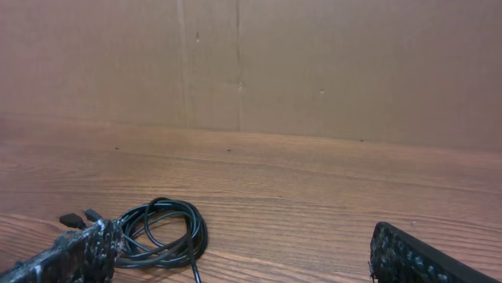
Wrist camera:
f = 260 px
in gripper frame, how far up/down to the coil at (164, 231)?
down 18.6 centimetres
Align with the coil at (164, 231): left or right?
left
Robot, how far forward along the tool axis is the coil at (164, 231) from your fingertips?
19.1 centimetres
